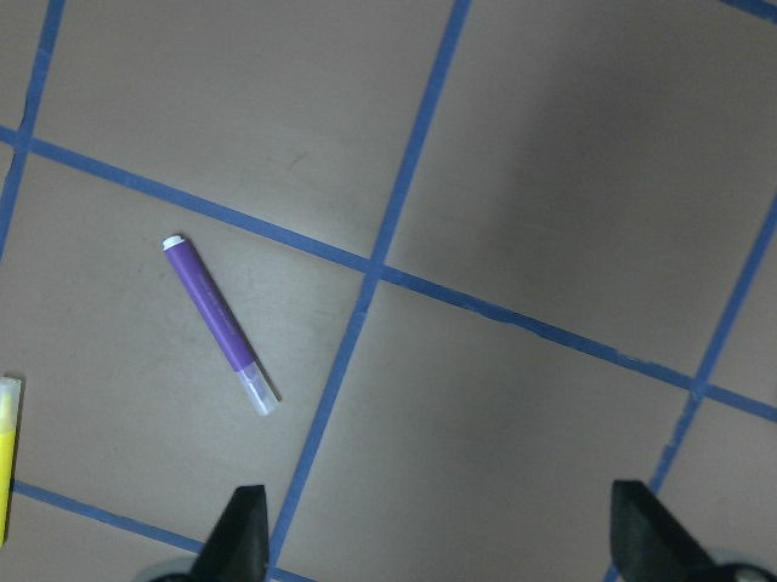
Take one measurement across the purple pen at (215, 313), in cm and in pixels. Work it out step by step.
True size: about 13.5 cm
Opposite edges: (171, 237), (272, 410)
Apparent size = sqrt((272 - 171)^2 + (410 - 237)^2) = 200 px
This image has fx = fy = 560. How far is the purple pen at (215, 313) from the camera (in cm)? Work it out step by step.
Depth = focal length * true size / apparent size = 560 * 13.5 / 200 = 37.8 cm
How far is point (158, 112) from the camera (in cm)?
36.2
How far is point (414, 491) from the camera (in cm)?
40.8
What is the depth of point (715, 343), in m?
0.389
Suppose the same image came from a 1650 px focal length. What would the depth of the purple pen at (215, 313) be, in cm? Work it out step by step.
Depth = focal length * true size / apparent size = 1650 * 13.5 / 200 = 111.4 cm
